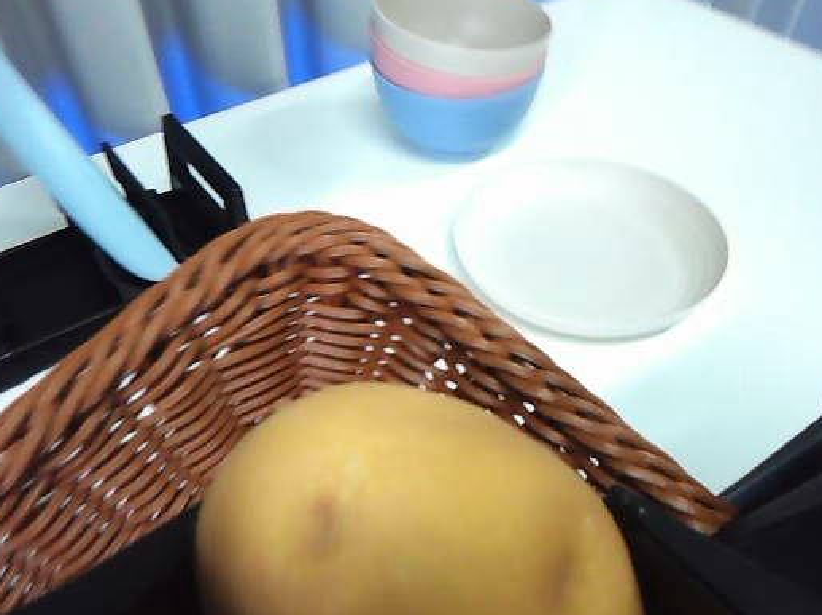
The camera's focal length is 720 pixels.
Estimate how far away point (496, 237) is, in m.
0.568
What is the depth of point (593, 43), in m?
0.807
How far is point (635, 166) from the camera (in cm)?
60.3
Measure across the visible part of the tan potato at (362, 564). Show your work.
Real span ≈ 6.2 cm
Endpoints: (199, 564), (632, 564)
Apparent span = 632 − 199 = 433 px
